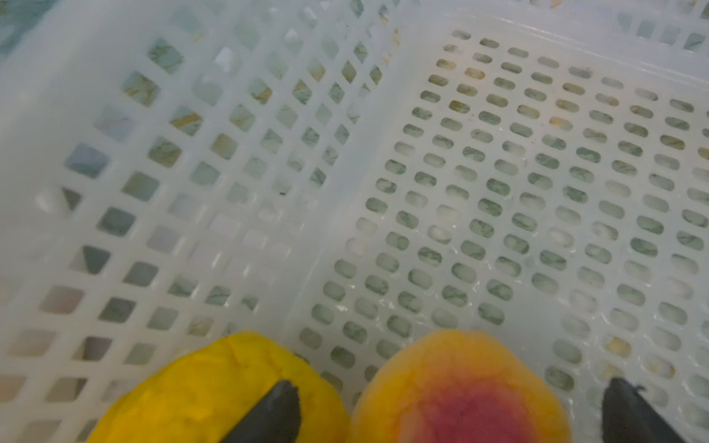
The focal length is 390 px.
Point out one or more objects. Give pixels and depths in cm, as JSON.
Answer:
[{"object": "bumpy yellow fruit", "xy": [184, 419], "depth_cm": 11.0}, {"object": "peach", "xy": [462, 436], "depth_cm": 9.2}]

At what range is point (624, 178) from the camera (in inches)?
5.77

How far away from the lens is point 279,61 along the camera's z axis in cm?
13.8

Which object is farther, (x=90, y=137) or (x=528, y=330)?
(x=528, y=330)

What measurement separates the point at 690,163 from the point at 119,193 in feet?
0.672

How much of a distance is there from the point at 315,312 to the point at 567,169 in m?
0.123

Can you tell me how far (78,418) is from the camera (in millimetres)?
136

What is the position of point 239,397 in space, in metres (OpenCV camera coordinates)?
(-0.026, 0.040, 0.112)

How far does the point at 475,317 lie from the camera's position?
0.154m

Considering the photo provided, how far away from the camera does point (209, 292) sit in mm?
153

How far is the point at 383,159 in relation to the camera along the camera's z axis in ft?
0.602

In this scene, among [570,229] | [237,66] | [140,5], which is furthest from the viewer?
[570,229]

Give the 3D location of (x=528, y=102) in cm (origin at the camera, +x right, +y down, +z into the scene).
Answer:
(8.3, -5.3, 16.8)

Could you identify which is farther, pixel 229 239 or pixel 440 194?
pixel 440 194

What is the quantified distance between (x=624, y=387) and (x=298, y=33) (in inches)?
5.40

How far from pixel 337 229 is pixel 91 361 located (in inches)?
3.41

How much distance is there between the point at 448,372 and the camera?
0.330 feet

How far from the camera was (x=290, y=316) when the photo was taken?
17.9 cm
